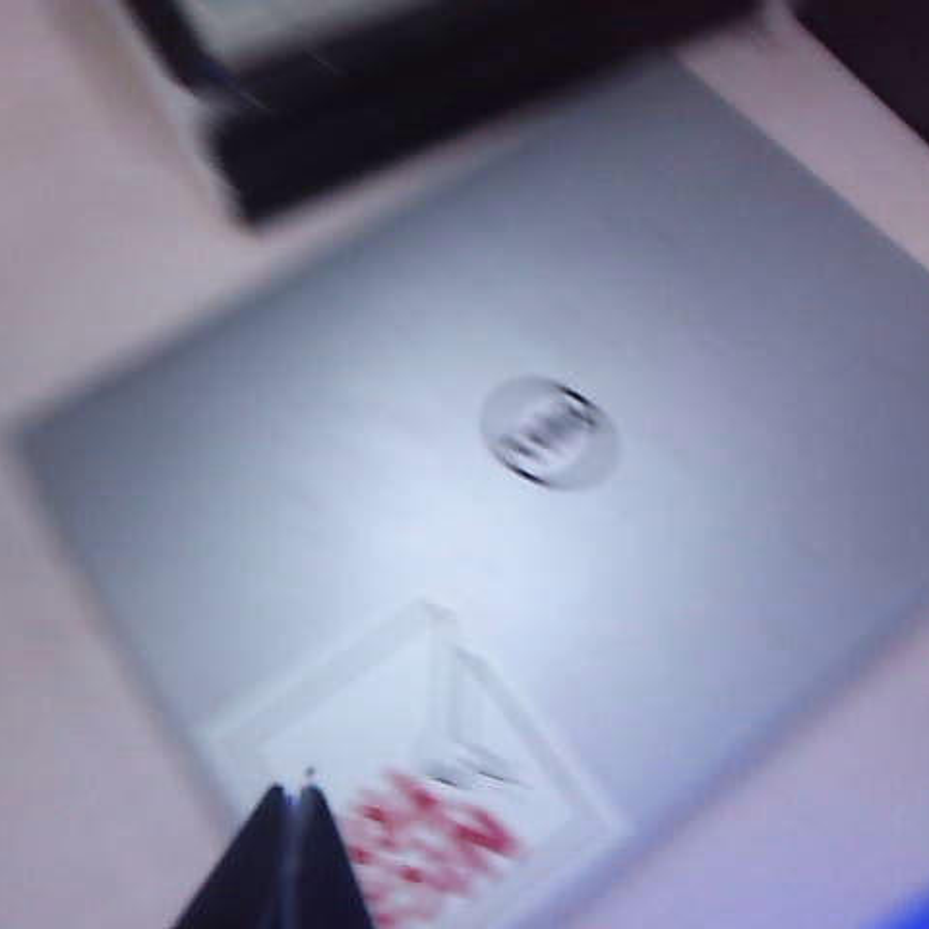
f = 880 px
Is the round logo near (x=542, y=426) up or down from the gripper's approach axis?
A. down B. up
A.
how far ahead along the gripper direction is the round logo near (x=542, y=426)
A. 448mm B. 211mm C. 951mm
B.
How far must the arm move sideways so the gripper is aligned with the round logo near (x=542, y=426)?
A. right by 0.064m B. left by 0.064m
A.
